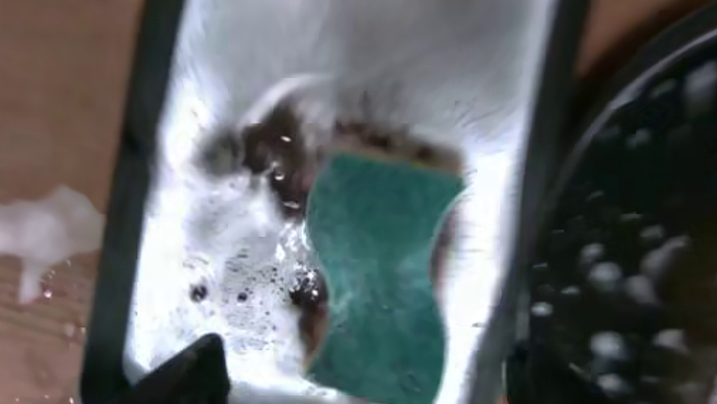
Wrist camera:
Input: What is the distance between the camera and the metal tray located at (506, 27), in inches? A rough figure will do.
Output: 9
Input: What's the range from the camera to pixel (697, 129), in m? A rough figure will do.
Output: 0.23
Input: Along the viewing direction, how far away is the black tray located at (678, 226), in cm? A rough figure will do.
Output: 24
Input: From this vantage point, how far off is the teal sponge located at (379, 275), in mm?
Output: 221
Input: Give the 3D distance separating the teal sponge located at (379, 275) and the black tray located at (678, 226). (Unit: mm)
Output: 161
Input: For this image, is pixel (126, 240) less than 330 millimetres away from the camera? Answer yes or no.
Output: yes
